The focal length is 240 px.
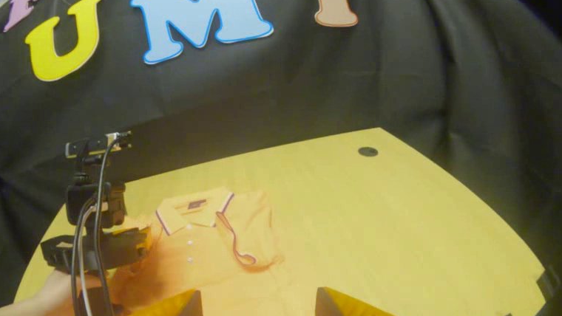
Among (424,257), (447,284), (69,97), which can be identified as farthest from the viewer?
(69,97)

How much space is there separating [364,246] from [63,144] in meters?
0.866

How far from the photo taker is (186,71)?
543 mm

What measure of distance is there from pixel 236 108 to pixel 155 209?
35.7 centimetres

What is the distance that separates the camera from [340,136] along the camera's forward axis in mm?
713

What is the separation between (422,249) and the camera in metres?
0.306

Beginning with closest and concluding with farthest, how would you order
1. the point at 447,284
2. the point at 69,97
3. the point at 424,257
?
the point at 447,284
the point at 424,257
the point at 69,97

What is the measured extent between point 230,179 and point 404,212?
1.301 feet

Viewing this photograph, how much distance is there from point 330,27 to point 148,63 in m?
0.499

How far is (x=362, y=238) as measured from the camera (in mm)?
349

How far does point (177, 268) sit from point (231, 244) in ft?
0.333

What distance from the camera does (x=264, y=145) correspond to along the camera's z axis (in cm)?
68.3

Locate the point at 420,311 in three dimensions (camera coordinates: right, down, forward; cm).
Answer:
(19.8, 21.7, 20.9)

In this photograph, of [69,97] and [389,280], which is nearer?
[389,280]

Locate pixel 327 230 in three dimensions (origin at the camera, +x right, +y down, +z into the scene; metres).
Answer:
(0.081, 0.135, 0.373)

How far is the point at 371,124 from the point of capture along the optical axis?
73.2cm

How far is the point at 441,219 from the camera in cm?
35.7

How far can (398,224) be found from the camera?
0.364 meters

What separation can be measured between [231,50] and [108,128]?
0.420 meters

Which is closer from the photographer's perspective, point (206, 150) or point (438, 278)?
point (438, 278)

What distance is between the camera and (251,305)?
25.2 cm

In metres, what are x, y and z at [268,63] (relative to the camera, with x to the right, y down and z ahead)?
(-0.026, -0.290, 0.585)

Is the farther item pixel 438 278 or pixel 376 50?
pixel 376 50
